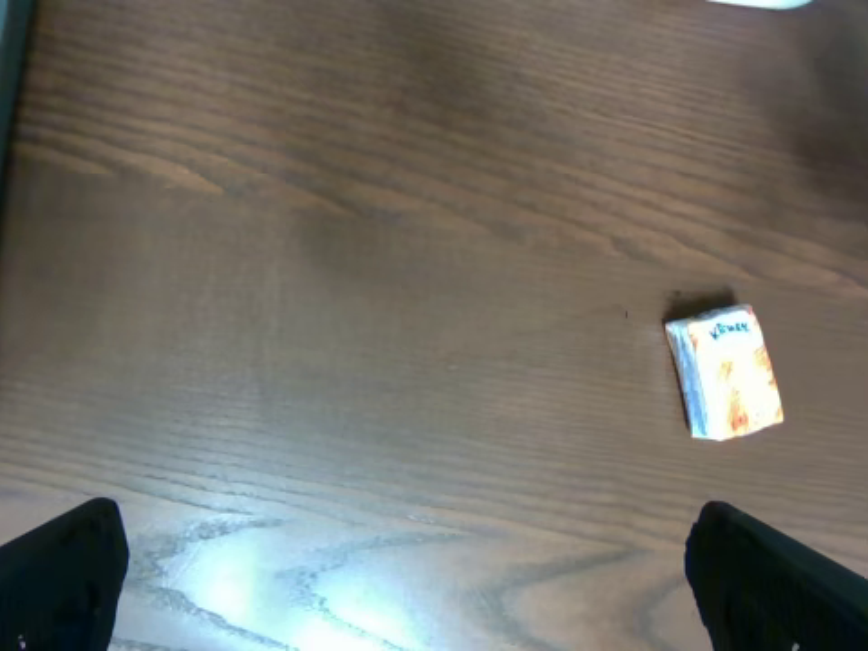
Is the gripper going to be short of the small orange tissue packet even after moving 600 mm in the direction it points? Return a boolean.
False
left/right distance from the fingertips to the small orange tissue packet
183 mm to the right
